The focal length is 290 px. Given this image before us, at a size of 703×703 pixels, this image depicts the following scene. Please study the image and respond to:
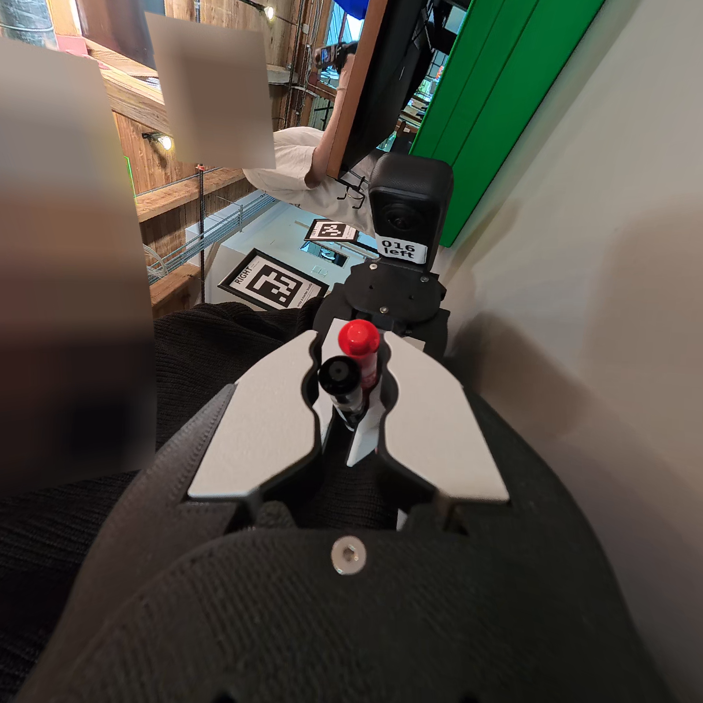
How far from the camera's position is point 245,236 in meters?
4.663

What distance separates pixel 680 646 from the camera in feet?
0.219

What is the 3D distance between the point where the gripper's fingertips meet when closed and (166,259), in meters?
4.186

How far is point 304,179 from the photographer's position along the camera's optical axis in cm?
98.1

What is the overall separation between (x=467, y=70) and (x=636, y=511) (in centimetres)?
37.5

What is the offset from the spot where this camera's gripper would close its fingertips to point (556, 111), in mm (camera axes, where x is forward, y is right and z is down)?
(107, 176, -199)

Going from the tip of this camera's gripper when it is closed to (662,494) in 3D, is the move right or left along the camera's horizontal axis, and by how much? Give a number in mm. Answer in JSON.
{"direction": "right", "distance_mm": 86}

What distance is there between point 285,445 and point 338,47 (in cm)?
111.6

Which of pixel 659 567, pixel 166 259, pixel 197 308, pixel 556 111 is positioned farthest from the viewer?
pixel 166 259

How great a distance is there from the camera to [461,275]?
0.321 m

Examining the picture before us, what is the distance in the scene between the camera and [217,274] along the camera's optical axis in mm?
4571

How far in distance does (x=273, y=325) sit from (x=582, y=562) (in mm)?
432

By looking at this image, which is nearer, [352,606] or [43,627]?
[352,606]

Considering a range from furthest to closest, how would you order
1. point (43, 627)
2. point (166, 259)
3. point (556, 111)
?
point (166, 259) > point (556, 111) > point (43, 627)

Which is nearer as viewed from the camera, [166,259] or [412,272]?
[412,272]

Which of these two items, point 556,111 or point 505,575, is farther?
point 556,111

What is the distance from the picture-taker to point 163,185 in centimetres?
357.4

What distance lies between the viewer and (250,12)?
3.720 meters

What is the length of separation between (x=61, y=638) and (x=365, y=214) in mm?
1214

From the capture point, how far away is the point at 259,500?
0.209 ft

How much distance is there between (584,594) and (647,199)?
0.156 m

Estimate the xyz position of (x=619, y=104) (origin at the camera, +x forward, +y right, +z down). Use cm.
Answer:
(17.1, 15.5, -14.3)

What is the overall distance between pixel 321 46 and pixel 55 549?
22.657ft

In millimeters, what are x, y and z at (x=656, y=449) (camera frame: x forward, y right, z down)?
(86, 89, 29)

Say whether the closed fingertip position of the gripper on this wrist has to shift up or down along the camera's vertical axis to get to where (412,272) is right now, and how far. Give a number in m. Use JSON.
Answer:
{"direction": "up", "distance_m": 0.053}

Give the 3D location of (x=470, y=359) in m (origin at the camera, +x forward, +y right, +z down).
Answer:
(0.223, 0.090, 0.006)

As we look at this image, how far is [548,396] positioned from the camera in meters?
0.133
